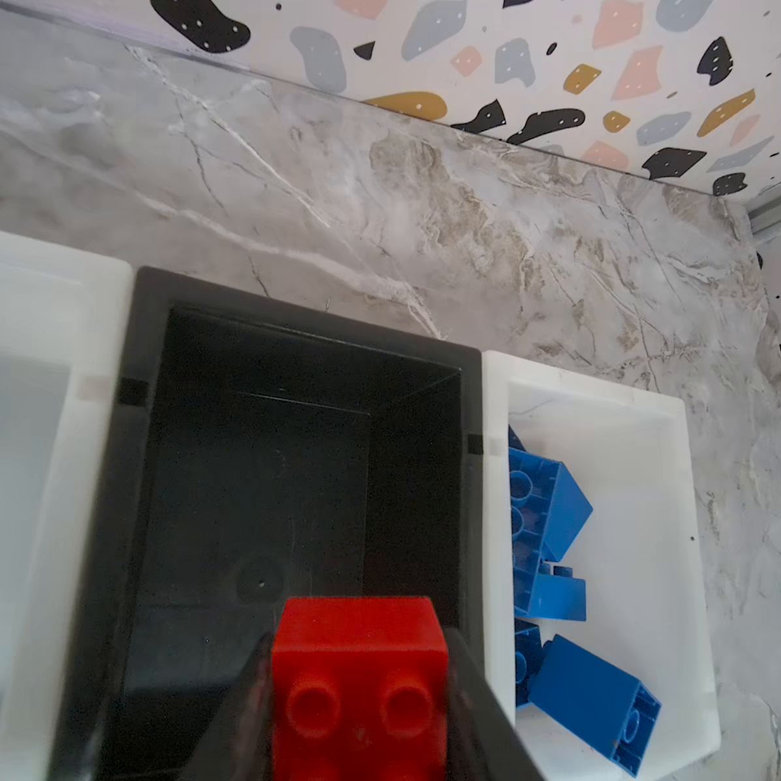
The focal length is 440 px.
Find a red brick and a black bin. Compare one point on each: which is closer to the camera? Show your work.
Red brick: at (359, 649), depth ≈ 7.5 cm
Black bin: at (254, 474), depth ≈ 19.9 cm
Compare the depths: 7.5 < 19.9
Closer: red brick
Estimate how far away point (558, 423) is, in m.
0.218
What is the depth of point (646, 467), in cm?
21.3
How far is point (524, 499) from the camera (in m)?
0.195
